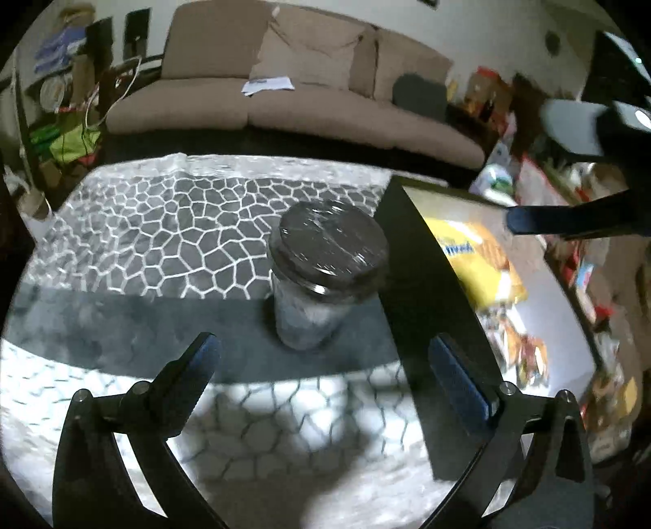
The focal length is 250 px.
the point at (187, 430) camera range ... 160 millimetres
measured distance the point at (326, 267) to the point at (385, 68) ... 1522 millimetres
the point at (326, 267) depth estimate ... 140 millimetres
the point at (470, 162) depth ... 1127 millimetres
